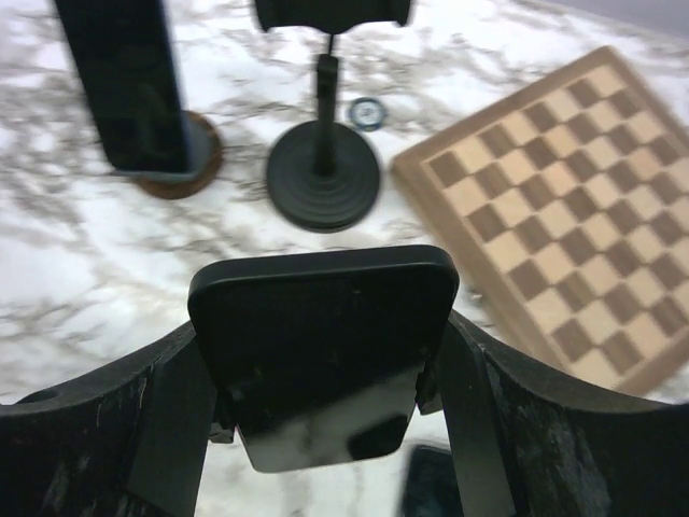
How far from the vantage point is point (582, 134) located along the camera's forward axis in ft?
1.356

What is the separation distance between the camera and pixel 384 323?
0.393 ft

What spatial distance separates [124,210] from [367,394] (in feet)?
1.070

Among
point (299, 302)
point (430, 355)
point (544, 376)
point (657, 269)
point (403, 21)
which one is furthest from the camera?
point (657, 269)

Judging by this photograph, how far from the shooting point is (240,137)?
41.1 cm

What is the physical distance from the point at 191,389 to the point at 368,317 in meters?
0.052

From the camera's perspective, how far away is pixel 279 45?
17.56 inches

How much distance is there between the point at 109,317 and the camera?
1.161ft

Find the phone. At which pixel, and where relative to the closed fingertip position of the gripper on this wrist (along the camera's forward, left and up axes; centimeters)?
[324,312], offset (-3.6, 0.0, 0.6)

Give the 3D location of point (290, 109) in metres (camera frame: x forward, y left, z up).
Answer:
(0.425, 0.058, 0.153)

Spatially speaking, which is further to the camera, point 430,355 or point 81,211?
point 81,211

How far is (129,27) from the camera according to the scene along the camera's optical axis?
27.3 centimetres

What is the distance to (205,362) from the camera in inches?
4.89

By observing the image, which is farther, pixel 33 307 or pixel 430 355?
pixel 33 307

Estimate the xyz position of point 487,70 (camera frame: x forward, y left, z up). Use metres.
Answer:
(0.458, -0.153, 0.208)

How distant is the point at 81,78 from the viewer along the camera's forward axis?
0.293 metres

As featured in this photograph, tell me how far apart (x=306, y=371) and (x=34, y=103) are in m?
0.439

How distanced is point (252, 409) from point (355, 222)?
261 millimetres
